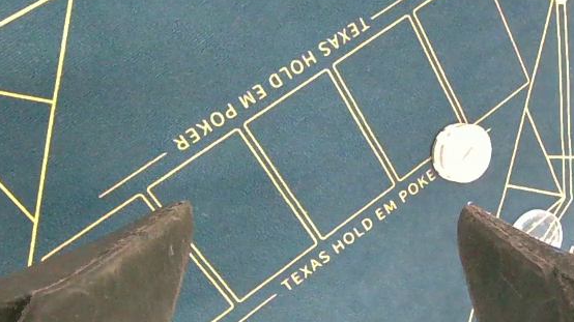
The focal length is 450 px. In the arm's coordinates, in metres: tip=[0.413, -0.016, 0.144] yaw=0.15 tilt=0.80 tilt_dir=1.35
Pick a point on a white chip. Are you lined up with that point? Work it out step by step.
White chip: at (461, 148)
Spot straight below the gripper: (252, 163)
Offset right in the image ≈ 0.143 m
Offset up in the image ≈ 0.004 m
Image right, in the arm's axes = (cos(yaw), sin(yaw)) = (cos(0.15), sin(0.15)) = (0.989, 0.149)
Image up, in the arm's axes = (-sin(yaw), cos(yaw)) = (-0.149, 0.989)
Move = offset right · image right + offset up · image up = 0.143 · (0.989, 0.149) + 0.004 · (-0.149, 0.989) = (0.141, 0.025) m
Target = tip + move = (0.413, -0.016) + (0.141, 0.025) = (0.554, 0.009) m
Distance to move = √(0.141² + 0.025²) = 0.143 m
Lined up (within 0.02 m)? 0.143 ≥ 0.02, so no
